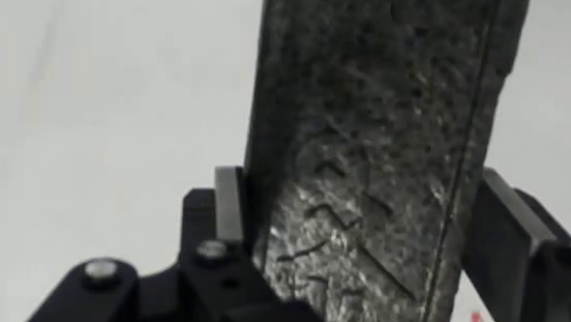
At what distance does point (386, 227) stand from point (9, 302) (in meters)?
0.21

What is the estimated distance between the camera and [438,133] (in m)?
0.15

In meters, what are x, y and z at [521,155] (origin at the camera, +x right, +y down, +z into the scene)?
(0.084, -0.002, 0.266)

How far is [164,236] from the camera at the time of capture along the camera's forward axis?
29.5cm

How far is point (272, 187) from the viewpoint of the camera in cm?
15.9

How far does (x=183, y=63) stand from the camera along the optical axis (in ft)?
0.95

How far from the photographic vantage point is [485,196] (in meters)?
0.16

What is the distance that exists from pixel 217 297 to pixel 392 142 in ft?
0.20

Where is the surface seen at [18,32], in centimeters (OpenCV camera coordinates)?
(-12.2, -5.8, 31.0)

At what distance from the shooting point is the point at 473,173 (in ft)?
0.51

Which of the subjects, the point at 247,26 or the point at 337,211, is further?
the point at 247,26

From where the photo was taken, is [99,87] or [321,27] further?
[99,87]

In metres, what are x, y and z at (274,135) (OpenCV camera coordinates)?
(-0.003, -0.006, 0.156)

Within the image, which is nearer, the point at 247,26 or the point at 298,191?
the point at 298,191

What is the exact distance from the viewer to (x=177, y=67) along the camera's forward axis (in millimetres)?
289

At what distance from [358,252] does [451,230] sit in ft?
0.07

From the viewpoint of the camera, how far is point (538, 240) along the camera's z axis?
0.14m

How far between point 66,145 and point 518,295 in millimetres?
214

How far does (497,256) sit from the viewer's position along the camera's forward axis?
15.5cm

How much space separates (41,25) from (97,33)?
0.03 meters
